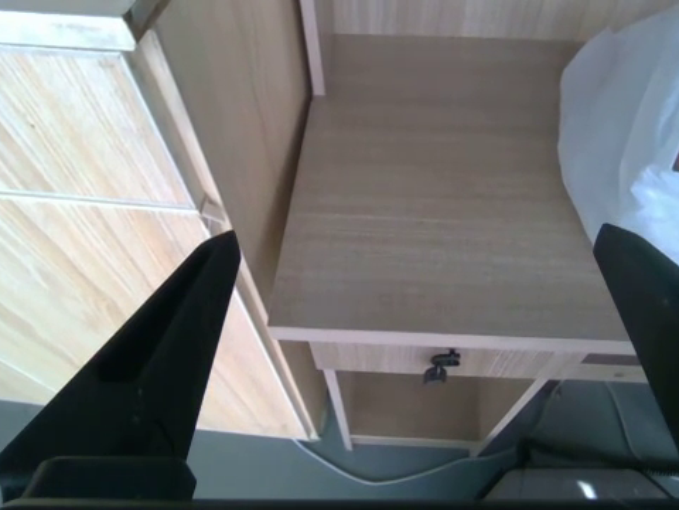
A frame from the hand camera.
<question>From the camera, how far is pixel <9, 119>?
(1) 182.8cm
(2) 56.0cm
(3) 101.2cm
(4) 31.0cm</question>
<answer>4</answer>
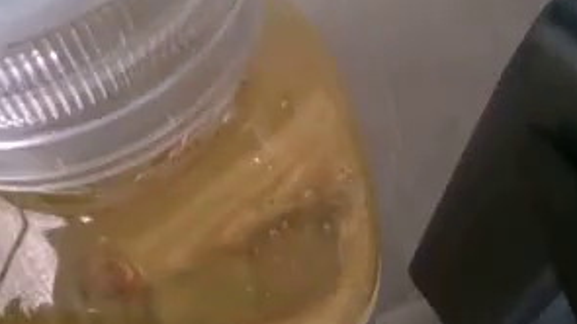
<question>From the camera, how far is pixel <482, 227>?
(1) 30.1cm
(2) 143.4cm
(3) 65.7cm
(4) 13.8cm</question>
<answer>4</answer>
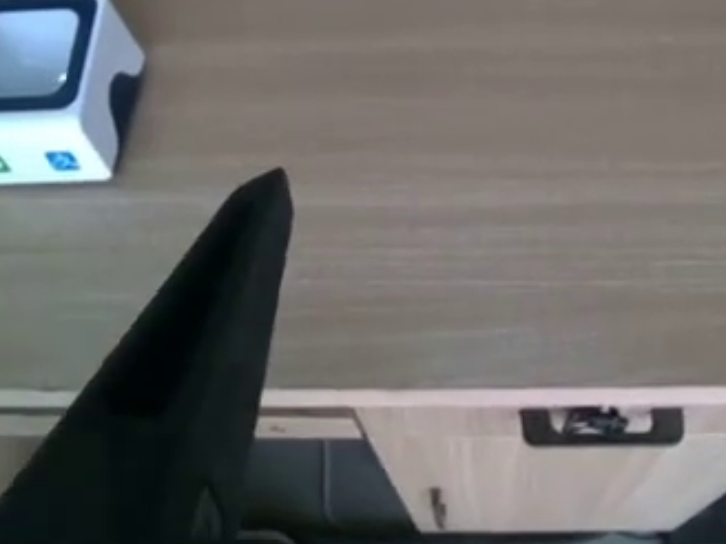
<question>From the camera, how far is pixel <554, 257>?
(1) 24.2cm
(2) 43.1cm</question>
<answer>2</answer>
